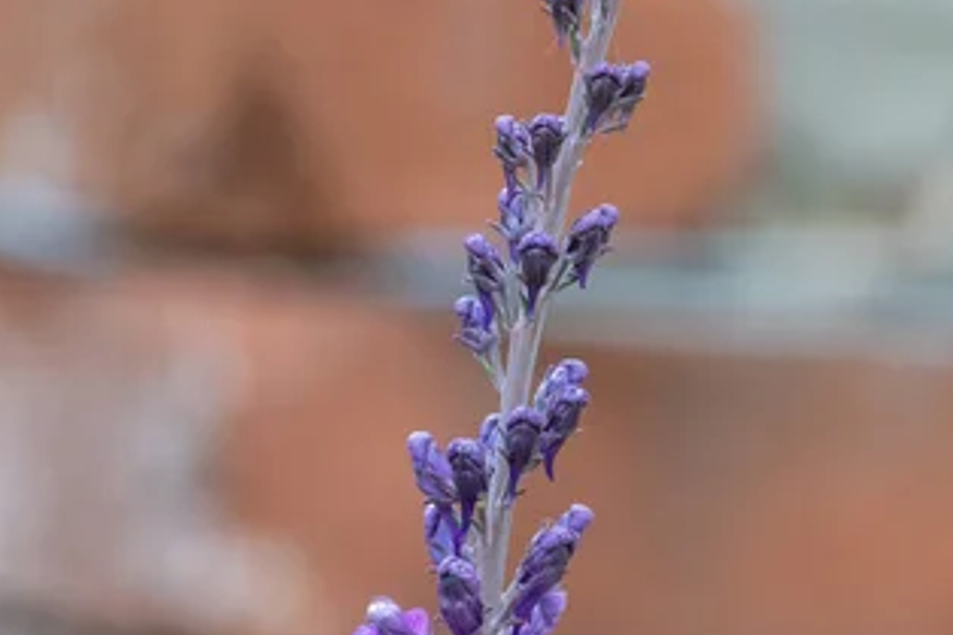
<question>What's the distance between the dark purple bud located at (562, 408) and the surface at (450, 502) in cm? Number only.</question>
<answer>1.6</answer>
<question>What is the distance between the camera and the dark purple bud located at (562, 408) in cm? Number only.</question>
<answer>35.1</answer>
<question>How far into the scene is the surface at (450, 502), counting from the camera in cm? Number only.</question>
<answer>36.1</answer>
